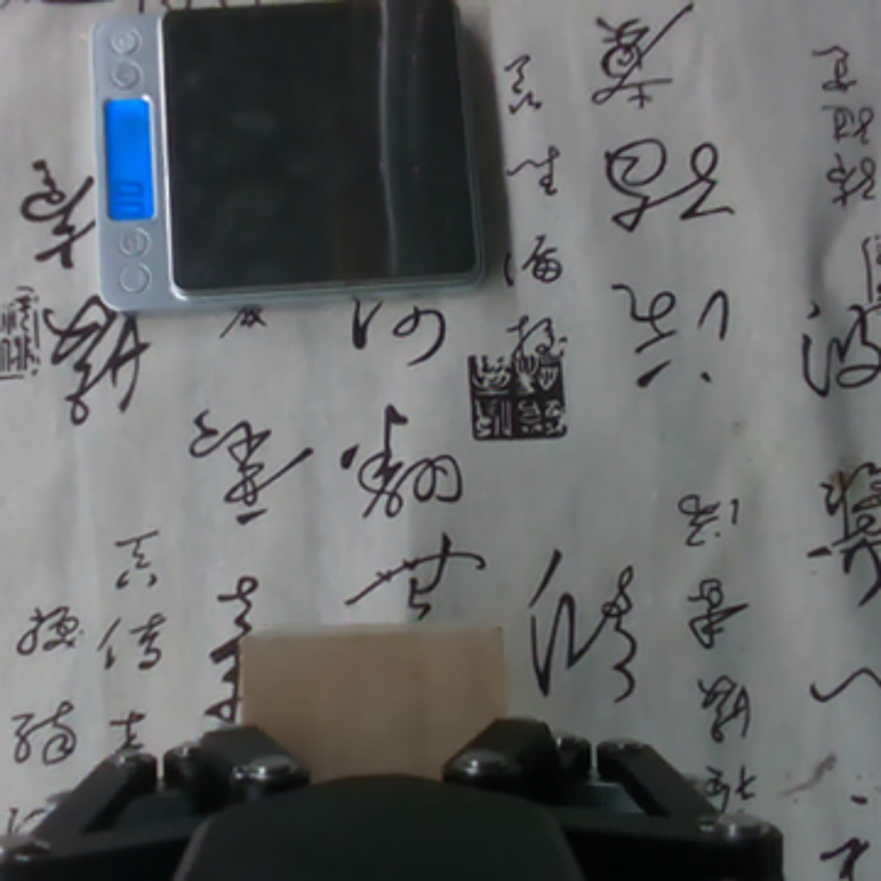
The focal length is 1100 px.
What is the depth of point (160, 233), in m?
0.35
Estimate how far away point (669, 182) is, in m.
0.37
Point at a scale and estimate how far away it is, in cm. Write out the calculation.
Location: (304, 143)
Edges: (102, 165), (473, 139)
Span in pixels = √((473 − 102)² + (165 − 139)²) = 372 px
True span ≈ 12.1 cm
Depth = focal length × true span / span in pixels = 1100 × 12.1 / 372 = 35.8 cm
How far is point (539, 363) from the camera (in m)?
0.36
